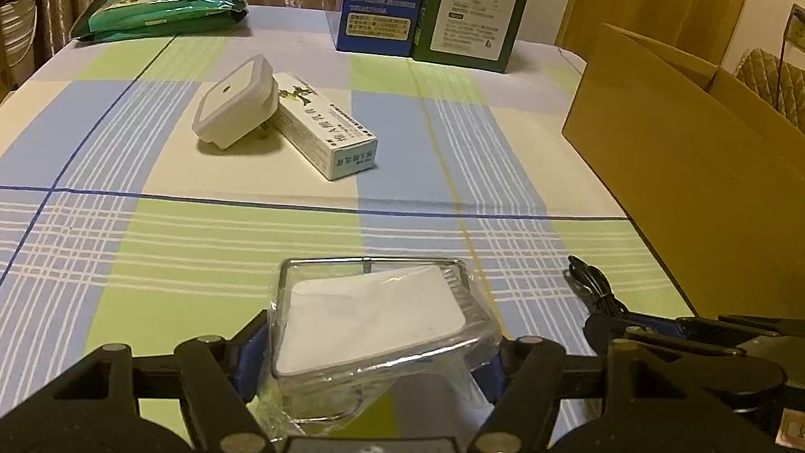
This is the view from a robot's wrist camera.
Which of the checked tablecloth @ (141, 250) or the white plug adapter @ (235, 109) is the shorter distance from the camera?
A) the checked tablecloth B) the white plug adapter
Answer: A
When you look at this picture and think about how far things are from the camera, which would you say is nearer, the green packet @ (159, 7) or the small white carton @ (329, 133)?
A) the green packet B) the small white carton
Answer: B
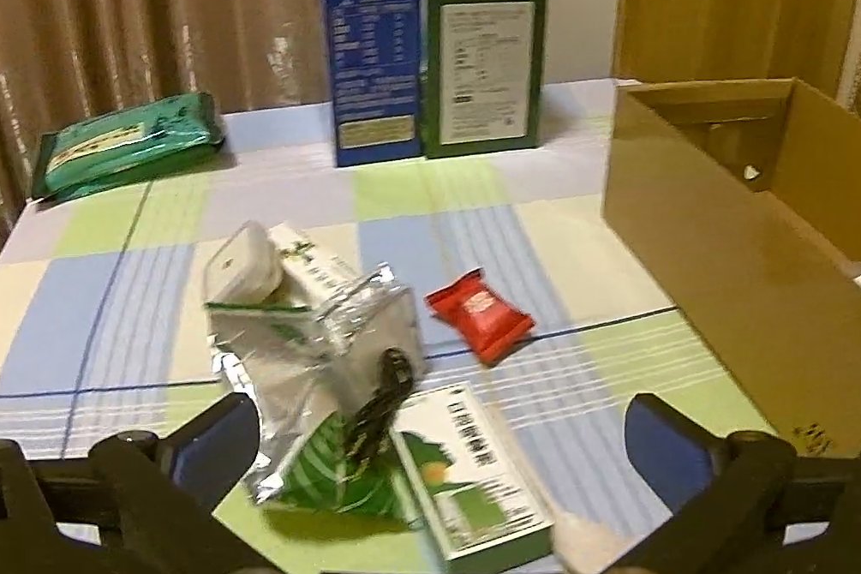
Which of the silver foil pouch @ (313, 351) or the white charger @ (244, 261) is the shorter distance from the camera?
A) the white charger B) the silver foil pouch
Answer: B
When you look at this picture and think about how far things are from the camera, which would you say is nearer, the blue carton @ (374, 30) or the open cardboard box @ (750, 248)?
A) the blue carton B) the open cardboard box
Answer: B
